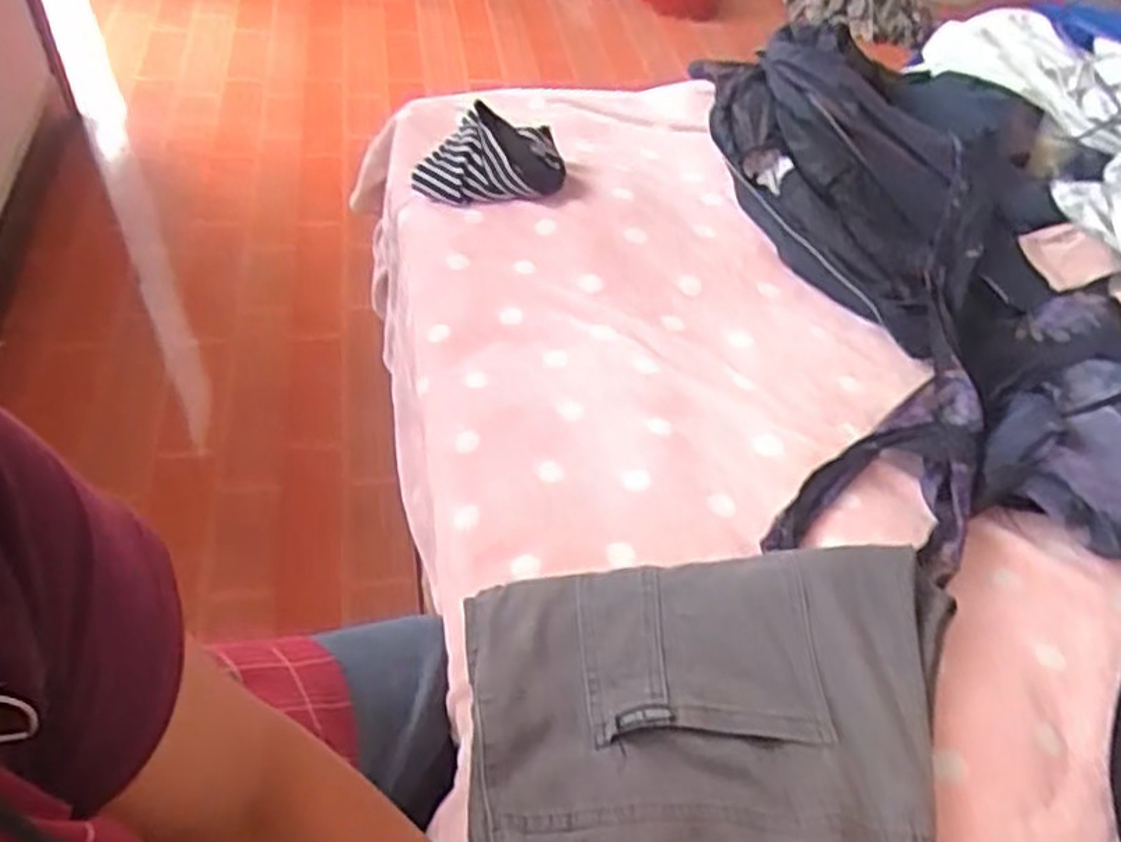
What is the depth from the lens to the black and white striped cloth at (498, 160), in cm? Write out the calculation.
Opposite edges: (411, 173), (566, 173)
Physical size parallel to the image plane ~ 17.9 cm
Size in pixels = 566 - 411 = 155 px
Focal length ~ 870 px
Depth = focal length * physical size / size in pixels = 870 * 17.9 / 155 = 100.5 cm
